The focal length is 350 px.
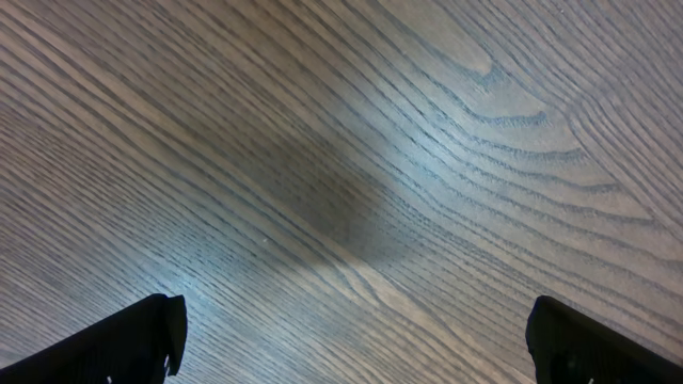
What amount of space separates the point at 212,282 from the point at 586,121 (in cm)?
22.0

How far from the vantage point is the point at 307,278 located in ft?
0.636

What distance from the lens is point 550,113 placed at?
181 mm

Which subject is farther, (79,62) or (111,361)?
(79,62)

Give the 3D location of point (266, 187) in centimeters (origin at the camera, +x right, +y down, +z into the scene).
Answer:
(-4.0, -0.3, 18.1)

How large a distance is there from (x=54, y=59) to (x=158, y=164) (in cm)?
6.5

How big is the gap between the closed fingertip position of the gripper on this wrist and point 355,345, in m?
0.124

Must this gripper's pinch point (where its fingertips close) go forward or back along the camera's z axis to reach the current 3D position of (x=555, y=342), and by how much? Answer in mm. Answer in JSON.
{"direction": "back", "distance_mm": 18}

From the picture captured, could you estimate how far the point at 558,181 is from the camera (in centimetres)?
19.0

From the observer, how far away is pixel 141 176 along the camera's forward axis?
176 mm

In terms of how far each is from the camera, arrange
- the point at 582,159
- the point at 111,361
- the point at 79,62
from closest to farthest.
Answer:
the point at 111,361
the point at 79,62
the point at 582,159

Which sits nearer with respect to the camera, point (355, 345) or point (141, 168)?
point (141, 168)

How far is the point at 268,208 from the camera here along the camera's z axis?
0.183 metres

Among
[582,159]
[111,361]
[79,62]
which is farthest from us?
[582,159]

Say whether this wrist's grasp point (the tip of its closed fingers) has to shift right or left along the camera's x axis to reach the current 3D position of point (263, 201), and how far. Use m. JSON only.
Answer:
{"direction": "left", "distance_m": 0.041}

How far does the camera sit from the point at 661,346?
0.718 ft

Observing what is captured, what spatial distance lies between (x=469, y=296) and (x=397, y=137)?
0.338 feet

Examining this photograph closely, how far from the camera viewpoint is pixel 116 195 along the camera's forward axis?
0.177 m

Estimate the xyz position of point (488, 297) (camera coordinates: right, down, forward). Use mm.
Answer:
(86, 61, 203)

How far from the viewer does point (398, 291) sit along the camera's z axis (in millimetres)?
199

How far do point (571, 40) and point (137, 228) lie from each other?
9.60 inches

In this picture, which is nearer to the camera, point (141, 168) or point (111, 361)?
point (111, 361)

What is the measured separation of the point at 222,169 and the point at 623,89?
0.214 metres

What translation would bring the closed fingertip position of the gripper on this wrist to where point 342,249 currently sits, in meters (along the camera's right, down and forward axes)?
(0.000, -0.003, 0.096)

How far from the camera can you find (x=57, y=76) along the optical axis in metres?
0.163

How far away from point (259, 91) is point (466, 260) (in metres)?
0.145

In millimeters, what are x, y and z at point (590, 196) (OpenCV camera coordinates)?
(139, 2, 193)
